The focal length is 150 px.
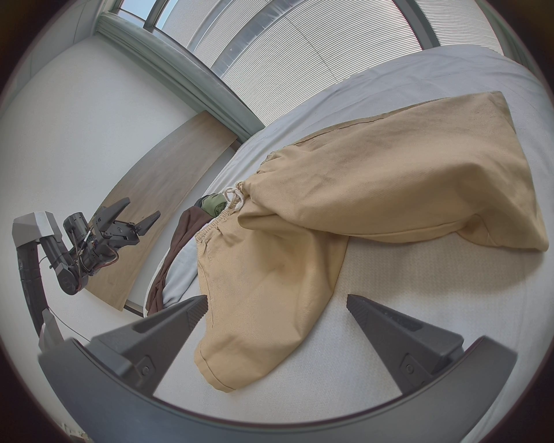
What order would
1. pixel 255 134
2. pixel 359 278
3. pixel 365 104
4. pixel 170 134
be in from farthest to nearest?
pixel 255 134 → pixel 170 134 → pixel 365 104 → pixel 359 278

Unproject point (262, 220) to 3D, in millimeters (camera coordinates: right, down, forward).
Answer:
(-12, -1, 128)

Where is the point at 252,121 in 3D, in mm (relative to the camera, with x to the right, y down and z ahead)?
(-198, -812, 1074)

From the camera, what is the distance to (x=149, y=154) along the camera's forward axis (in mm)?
722

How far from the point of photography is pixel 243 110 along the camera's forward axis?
1003mm

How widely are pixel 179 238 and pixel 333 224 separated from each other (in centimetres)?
51.8

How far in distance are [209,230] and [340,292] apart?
0.954 ft

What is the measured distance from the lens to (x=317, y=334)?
0.10m

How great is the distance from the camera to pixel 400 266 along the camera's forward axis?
0.279ft

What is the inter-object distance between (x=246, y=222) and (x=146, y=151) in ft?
3.75

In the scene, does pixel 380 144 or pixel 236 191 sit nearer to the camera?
pixel 380 144

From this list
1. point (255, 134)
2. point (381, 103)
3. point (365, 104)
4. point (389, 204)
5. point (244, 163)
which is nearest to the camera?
point (389, 204)

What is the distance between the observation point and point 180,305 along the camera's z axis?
0.216 ft

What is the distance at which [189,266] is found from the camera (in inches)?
12.90

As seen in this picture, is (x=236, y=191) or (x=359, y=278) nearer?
(x=359, y=278)

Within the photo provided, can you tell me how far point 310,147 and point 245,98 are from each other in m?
1.15

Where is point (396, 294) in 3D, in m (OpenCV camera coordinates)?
(0.081, 0.049, 0.078)

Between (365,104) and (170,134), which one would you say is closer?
(365,104)

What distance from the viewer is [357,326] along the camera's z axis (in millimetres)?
83

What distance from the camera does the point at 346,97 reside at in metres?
0.35

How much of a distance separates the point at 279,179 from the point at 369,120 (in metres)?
0.22

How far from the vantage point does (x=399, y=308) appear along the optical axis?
0.07m

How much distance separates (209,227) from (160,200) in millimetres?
706
